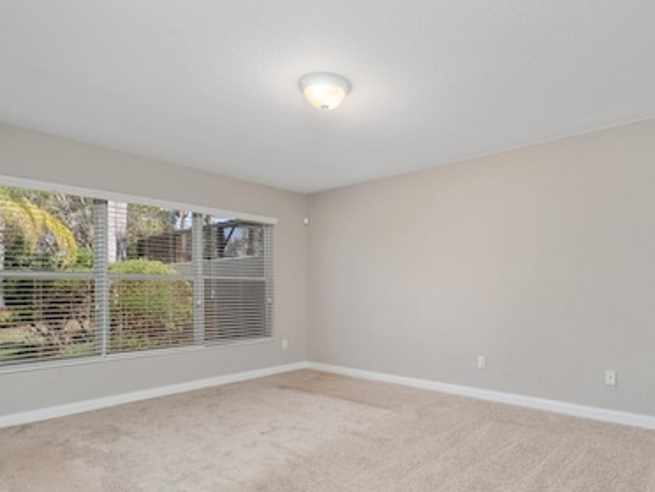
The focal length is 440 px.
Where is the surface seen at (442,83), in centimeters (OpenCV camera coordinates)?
(79, -106, 298)

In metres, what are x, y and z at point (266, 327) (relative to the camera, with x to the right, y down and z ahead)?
(-0.75, 1.08, 5.78)

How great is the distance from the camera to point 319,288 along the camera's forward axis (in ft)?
19.9

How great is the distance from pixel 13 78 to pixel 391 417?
3.62 meters

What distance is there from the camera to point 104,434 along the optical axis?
346 centimetres

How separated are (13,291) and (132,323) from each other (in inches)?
39.3

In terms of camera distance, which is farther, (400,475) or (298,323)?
(298,323)

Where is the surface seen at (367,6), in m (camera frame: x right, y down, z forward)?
(0.21, -1.14, 2.25)

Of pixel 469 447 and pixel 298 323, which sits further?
pixel 298 323

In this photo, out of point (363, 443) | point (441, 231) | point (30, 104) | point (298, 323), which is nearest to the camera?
point (363, 443)

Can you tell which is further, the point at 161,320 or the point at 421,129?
the point at 161,320

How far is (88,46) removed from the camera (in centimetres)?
278

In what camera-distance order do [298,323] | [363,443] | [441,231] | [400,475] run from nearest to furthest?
[400,475] → [363,443] → [441,231] → [298,323]

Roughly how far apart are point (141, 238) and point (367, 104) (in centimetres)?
275

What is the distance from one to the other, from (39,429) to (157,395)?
3.58 ft

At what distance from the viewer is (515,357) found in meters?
3.94

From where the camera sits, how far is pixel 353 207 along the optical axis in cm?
571

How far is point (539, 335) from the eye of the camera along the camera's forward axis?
379cm

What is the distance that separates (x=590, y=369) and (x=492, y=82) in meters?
2.48

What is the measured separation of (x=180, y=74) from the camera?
3.05m

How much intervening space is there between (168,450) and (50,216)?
239 centimetres

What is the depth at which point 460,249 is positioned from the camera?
4508mm

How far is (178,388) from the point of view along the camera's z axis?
15.6 feet
